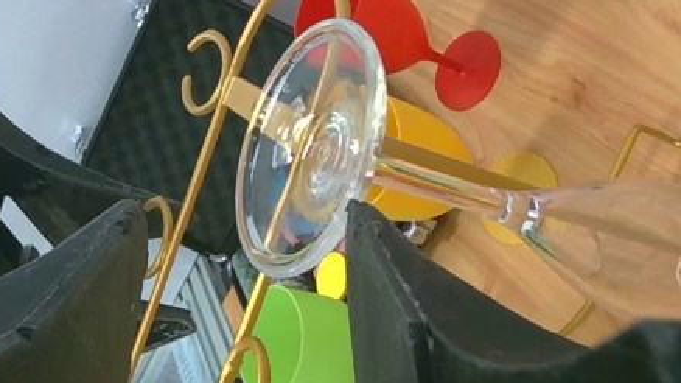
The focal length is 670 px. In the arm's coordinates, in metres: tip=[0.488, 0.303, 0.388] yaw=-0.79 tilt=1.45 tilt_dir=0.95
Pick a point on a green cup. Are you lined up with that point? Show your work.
Green cup: at (314, 316)
Where the gripper would land if lowered straight down: (319, 234)
Error right in the picture ≈ -0.251 m
Error up in the picture ≈ 0.053 m (as if seen from straight overhead; perspective puts the point's pixel below the landing spot)
Picture right, in the arm's axes = (cos(yaw), sin(yaw)) = (cos(-0.79), sin(-0.79)) = (0.704, -0.710)
Picture up, in the arm's axes = (-sin(yaw), cos(yaw)) = (0.710, 0.704)
Move = error right * picture right + error up * picture up = -0.251 * (0.704, -0.710) + 0.053 * (0.710, 0.704) = (-0.139, 0.216) m
New position = tip + move = (0.488, 0.303) + (-0.139, 0.216) = (0.349, 0.519) m
Length of the move = sqrt((-0.139)^2 + 0.216^2) = 0.257 m
Lined up (within 0.02 m)? 0.257 >= 0.02, so no
